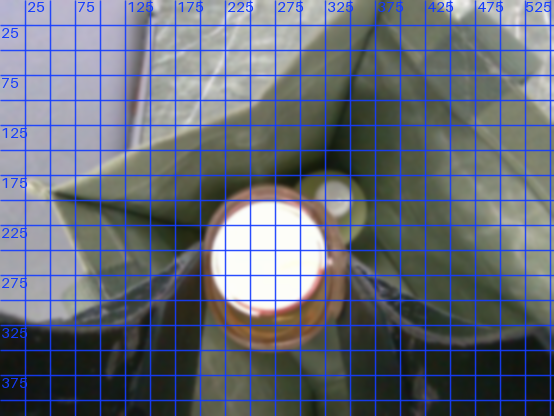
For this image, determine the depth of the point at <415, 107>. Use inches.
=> 8.1
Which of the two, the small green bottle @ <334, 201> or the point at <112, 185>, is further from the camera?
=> small green bottle @ <334, 201>
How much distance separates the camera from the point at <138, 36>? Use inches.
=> 20.0
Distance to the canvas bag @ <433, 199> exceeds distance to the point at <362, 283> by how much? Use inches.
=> 5.4
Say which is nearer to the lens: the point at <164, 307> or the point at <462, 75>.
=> point at <164, 307>
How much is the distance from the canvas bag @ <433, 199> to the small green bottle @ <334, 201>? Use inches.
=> 2.8
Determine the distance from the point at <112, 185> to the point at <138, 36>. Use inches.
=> 17.8
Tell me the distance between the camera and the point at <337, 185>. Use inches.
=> 10.7
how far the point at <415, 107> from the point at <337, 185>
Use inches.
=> 3.4
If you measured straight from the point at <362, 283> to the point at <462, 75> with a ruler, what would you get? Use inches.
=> 4.8
